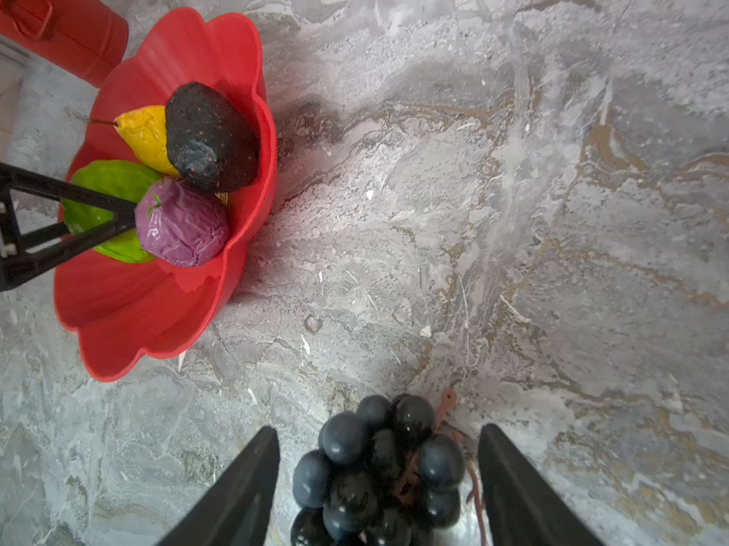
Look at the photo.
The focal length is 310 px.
(1) To bring the red scalloped fruit bowl at <137, 310> to the middle of the view, should the image content be dragged right or left?
Solution: Right.
(2) If the gripper's lateral error is its position minus the dark avocado's, with rightward positive in the camera view, is that error negative or positive?
Solution: Positive.
(3) If the camera were rotated 180 degrees about its viewing axis, would the dark avocado appear to the right of the gripper?
Solution: Yes.
(4) If this picture were projected onto a screen, which side would the red scalloped fruit bowl at <137, 310> be on for the audience in front: left or right?
Solution: Left.
